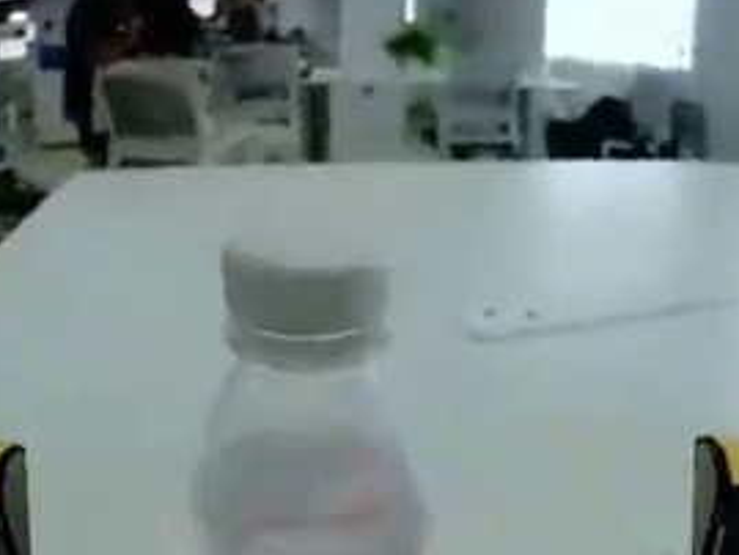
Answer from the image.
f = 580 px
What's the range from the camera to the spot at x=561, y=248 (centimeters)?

62cm.

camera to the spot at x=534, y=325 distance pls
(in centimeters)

Roughly 46cm from the viewpoint.

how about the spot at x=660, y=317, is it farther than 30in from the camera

nope

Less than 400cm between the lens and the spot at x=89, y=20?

yep

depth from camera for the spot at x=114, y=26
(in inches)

82in, roughly.

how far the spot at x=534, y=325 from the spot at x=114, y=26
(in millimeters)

Somewhere around 2285mm.

